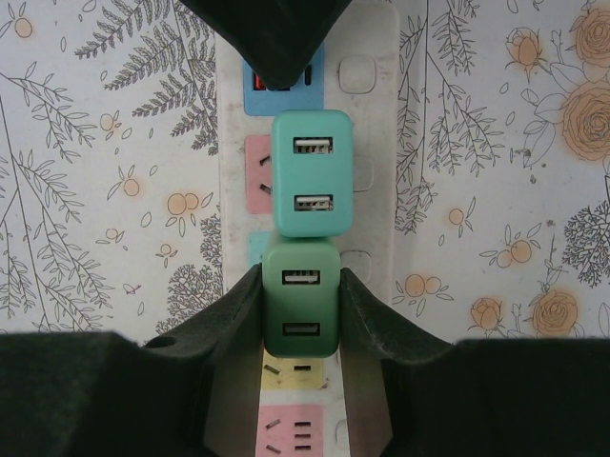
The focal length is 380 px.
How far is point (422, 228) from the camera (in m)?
0.200
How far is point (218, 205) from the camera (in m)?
0.194
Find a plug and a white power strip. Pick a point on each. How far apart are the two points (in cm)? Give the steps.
Plug: at (312, 142), depth ≈ 11.6 cm
White power strip: at (360, 45), depth ≈ 15.7 cm
Difference across the image ≈ 5.4 cm
Depth difference = 15.7 − 11.6 = 4.1 cm
Straight-line distance = √(difference across the image² + depth difference²) = √(5.4² + 4.1²) = 6.8 cm
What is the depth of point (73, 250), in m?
0.194
